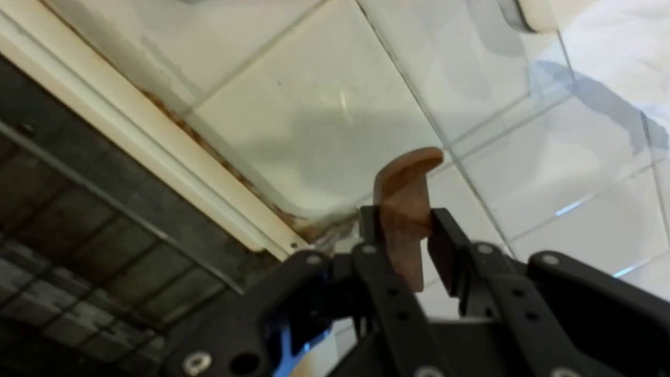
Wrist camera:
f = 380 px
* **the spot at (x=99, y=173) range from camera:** 0.194 meters
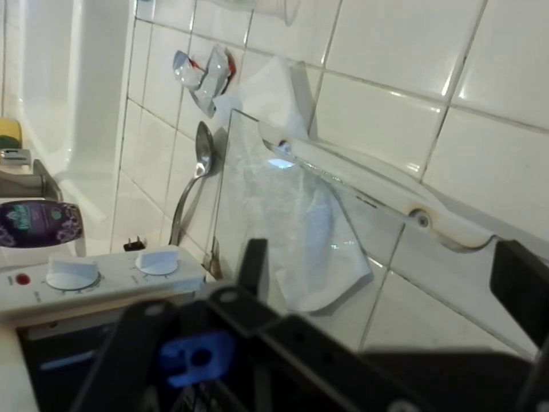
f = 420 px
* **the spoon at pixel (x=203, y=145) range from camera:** 0.443 meters
